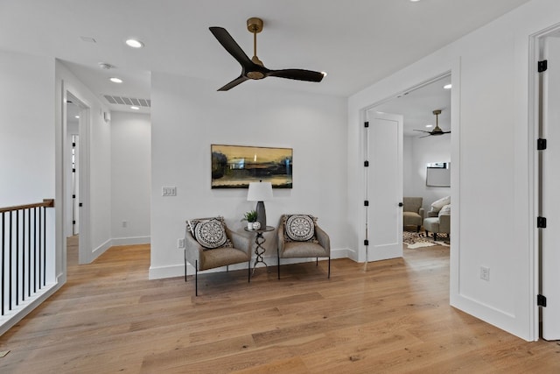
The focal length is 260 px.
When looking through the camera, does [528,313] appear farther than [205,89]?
No

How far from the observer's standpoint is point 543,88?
2.08 metres

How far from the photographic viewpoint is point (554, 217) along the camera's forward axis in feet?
6.73

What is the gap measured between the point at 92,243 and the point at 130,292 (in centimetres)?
173

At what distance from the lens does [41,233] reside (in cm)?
305

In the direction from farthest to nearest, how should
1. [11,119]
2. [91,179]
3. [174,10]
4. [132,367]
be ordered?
[91,179]
[11,119]
[174,10]
[132,367]

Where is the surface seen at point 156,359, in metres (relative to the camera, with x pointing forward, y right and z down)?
(1.91, -0.89, 1.24)

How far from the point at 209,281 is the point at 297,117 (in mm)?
2742

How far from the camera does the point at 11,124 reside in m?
3.01

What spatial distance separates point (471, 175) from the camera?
2.54 metres

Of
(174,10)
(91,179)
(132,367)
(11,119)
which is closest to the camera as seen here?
(132,367)

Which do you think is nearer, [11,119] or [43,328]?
[43,328]

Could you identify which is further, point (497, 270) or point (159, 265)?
point (159, 265)

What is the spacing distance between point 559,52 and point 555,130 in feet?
1.97

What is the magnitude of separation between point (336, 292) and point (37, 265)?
11.4ft

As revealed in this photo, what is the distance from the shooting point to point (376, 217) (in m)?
4.29

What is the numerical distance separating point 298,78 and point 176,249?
2.71 metres

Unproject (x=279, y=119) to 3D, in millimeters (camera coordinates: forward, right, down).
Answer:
(4137, -7, -1052)

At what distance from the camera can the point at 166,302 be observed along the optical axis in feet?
9.25

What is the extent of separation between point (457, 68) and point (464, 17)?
1.58 feet

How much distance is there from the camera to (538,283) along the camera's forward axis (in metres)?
2.12

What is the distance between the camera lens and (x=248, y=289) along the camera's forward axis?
3.18 metres

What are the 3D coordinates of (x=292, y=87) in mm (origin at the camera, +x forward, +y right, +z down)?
(4043, 194, -1523)
